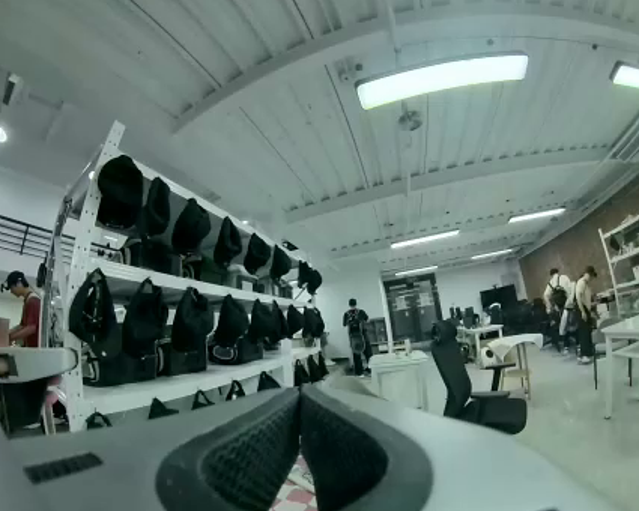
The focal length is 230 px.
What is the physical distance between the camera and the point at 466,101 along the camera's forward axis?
5.435ft

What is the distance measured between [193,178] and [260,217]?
1029 millimetres

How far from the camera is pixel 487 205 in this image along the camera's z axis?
3.464 m

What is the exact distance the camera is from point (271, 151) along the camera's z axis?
2.096m

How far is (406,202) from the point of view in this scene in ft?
10.566

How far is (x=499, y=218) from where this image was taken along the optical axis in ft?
12.536

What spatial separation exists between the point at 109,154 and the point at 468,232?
16.441ft

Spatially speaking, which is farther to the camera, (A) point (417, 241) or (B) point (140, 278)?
(A) point (417, 241)

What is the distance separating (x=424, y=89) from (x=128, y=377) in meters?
2.131

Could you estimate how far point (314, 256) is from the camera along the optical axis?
474.9 centimetres

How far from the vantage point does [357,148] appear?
7.228 feet

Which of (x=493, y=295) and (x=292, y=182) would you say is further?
(x=493, y=295)

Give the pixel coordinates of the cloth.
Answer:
[287,507]

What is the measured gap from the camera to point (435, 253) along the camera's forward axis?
4.743 meters

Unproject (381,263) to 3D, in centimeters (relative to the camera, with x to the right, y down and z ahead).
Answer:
(138.0, 17.4, 502.1)

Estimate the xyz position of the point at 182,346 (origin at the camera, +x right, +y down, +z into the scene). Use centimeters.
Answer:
(-51.1, 33.7, 71.7)

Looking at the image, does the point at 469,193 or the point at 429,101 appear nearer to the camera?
the point at 429,101

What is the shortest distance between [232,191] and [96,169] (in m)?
2.073
